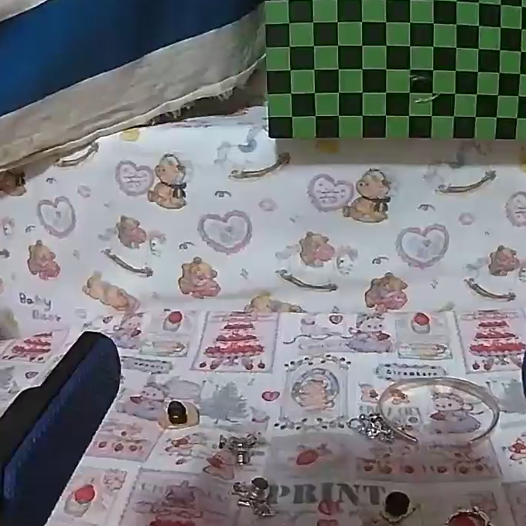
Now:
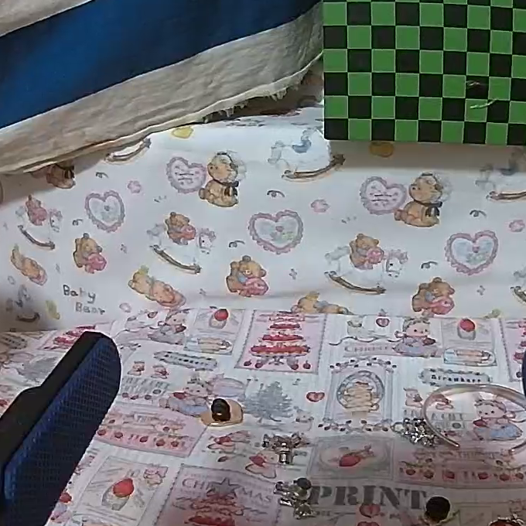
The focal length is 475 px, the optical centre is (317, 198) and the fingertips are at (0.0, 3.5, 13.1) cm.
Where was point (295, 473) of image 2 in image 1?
[252, 474]
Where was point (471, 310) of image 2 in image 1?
[425, 304]
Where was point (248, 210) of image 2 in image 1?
[197, 211]
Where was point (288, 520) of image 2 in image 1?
[247, 521]
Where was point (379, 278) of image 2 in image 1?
[330, 276]
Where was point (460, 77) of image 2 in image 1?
[404, 72]
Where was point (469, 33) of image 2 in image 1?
[412, 28]
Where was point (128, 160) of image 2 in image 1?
[77, 165]
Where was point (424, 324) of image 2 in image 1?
[378, 319]
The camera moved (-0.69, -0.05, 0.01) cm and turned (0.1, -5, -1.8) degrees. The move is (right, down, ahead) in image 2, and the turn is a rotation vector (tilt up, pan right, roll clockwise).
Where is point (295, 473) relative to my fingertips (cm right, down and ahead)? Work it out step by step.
Same point in image 1: (252, 474)
Lens distortion: too large to triangulate
Estimated depth ~ 19.9 cm
Right of the camera ~ -1.1 cm
Down from the camera ~ 13.1 cm
Offset = (right, down, depth) - fingertips = (-1.1, 13.1, 19.9) - (0.0, 3.5, 13.1) = (-1.1, 9.6, 6.8) cm
If I closed now, would that point be between the fingertips? no
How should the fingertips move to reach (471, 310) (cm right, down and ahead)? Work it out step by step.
Same point in image 1: (425, 304)
Lens distortion: too large to triangulate
Estimated depth ~ 32.3 cm
Right of the camera ~ 11.1 cm
Down from the camera ~ 8.1 cm
Offset = (right, down, depth) - fingertips = (11.1, 8.1, 32.3) - (0.0, 3.5, 13.1) = (11.1, 4.6, 19.2) cm
If I closed now, would that point be between the fingertips? no
